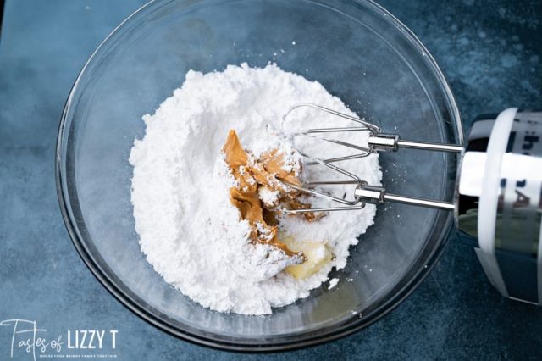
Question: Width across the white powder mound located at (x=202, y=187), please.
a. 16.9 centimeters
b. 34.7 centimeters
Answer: a

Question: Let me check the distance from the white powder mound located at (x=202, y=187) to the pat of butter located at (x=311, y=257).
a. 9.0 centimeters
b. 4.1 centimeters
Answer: a

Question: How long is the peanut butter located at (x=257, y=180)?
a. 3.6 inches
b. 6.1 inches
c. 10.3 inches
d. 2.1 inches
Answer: a

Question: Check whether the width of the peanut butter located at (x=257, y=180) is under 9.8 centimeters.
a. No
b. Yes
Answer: b

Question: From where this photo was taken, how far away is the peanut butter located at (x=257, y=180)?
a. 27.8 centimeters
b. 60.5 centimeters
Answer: b

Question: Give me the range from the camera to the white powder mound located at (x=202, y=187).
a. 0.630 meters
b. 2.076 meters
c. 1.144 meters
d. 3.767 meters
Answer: a

